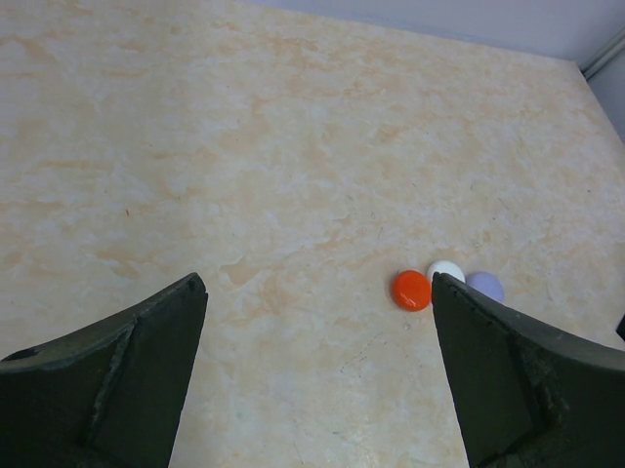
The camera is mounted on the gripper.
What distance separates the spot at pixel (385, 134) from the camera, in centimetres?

Roughly 57.0 centimetres from the viewpoint.

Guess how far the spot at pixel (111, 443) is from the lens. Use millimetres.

Maybe 82 millimetres.

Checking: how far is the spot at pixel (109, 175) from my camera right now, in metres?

Somewhere near 0.418 metres.

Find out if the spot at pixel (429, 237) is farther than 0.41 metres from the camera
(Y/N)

Y

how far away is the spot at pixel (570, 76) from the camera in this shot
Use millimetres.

Depth: 812 millimetres.

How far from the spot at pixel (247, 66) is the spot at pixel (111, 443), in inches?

Around 21.7 inches.

